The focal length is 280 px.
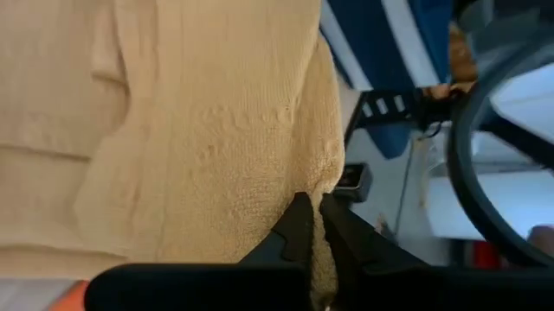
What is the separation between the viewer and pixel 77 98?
0.17 m

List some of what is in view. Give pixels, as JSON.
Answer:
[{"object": "towel", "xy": [299, 160]}]

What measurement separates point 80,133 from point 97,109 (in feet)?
0.06

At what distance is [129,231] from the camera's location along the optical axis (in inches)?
6.78

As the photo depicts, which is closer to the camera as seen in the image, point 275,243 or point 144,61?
point 275,243

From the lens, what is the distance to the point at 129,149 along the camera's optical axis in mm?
178

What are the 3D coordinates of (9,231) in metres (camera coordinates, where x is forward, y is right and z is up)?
(0.142, -0.138, -0.038)

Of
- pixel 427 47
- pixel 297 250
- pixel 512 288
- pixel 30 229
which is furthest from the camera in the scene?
pixel 427 47

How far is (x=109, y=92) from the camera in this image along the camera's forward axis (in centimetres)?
18.1

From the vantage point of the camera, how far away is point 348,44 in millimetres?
405

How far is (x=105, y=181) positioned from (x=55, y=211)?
0.094ft

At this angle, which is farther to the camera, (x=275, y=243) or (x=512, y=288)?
(x=275, y=243)

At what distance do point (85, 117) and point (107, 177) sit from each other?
39mm

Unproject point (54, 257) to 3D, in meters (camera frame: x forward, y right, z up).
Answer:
(0.154, -0.125, -0.055)

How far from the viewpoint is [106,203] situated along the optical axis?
0.17 meters

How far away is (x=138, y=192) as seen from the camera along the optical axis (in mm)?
174

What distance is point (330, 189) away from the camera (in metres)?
0.10

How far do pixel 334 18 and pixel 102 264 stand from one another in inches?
15.04
